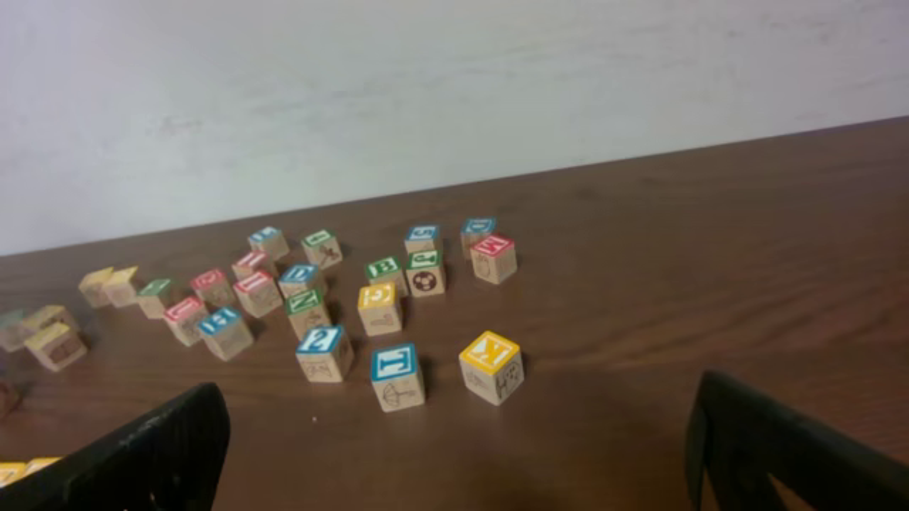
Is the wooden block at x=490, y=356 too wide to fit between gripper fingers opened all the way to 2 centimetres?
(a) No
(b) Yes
(b)
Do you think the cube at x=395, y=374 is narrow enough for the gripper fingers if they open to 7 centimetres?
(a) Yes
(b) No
(a)
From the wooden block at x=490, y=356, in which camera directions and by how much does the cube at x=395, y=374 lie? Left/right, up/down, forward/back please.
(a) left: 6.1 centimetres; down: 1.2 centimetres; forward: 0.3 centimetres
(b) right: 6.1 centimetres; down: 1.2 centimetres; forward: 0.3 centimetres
(a)
